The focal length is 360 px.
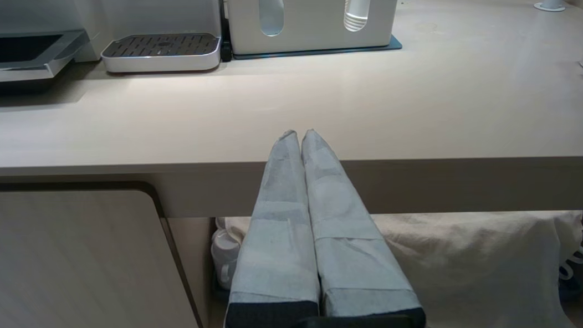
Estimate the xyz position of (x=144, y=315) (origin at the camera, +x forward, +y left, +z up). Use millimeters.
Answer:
(626, 263, -272)

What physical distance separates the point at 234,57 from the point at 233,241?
0.35m

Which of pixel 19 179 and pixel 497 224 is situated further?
pixel 497 224

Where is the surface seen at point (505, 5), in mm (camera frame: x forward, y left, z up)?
(823, -472, 351)

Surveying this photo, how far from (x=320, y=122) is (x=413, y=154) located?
0.390 ft

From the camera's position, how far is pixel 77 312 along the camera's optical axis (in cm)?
61.5

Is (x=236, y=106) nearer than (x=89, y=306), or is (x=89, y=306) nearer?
(x=236, y=106)

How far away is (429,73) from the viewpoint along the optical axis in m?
0.57

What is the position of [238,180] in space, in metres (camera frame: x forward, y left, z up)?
(0.424, 0.064, -0.020)

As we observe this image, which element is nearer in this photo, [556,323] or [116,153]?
[116,153]

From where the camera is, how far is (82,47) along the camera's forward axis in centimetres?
55.4

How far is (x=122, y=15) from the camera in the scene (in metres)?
0.59

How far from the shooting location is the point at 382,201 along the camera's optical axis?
0.46m

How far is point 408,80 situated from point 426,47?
5.24 inches

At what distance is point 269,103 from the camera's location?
499 mm

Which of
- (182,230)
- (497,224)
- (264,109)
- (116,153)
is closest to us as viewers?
(116,153)

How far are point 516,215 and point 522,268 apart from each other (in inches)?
4.29

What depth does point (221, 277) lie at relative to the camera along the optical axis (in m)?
0.71

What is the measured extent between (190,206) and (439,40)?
536 millimetres

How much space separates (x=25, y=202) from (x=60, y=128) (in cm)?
10.2

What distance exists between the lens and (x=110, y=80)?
54.9cm

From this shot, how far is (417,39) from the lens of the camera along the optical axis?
0.68m

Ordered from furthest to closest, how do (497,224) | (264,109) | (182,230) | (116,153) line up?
(497,224) > (182,230) > (264,109) > (116,153)
